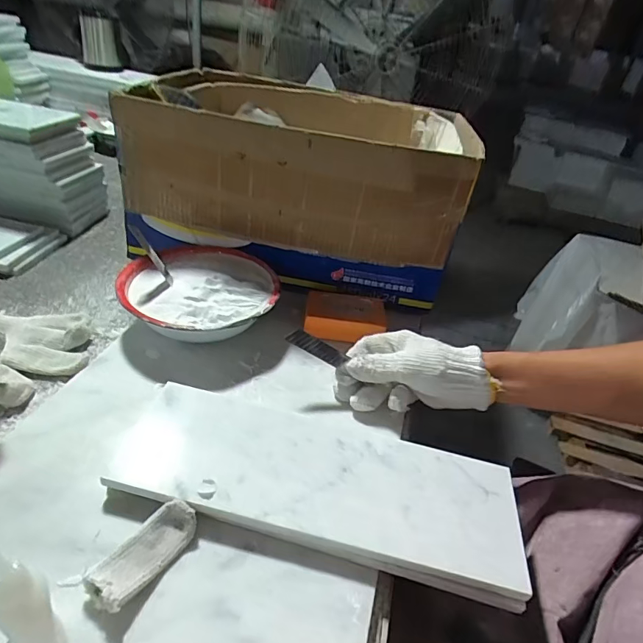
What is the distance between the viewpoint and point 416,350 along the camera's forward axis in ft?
1.350

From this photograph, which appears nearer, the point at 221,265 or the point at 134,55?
the point at 221,265

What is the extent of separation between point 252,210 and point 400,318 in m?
0.228

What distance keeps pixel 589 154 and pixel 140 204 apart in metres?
2.490

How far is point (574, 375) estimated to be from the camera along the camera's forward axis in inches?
14.40

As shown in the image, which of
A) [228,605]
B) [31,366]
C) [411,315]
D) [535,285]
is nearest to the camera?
[228,605]

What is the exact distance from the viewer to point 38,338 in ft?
1.439

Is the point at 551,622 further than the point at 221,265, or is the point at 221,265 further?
the point at 221,265

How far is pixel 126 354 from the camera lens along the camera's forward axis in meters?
0.439

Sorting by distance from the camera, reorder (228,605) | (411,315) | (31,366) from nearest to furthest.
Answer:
(228,605) → (31,366) → (411,315)

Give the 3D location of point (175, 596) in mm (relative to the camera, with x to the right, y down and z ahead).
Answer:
(-92, 173, 278)

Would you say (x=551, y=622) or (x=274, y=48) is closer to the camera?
(x=551, y=622)

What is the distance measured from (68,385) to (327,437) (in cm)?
24.2

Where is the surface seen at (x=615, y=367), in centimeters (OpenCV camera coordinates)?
(23.4, 3.7, 35.1)

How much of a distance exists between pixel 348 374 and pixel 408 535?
0.155m

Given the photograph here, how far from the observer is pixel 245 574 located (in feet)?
0.964

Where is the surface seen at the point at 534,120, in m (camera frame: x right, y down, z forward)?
(1.183, -1.117, 2.451)

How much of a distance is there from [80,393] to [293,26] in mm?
1390

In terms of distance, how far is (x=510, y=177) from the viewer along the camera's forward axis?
2382 millimetres

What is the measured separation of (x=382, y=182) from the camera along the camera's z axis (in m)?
0.471

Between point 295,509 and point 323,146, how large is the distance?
34.8 cm

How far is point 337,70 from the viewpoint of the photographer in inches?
50.53

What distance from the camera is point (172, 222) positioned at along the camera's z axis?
547mm
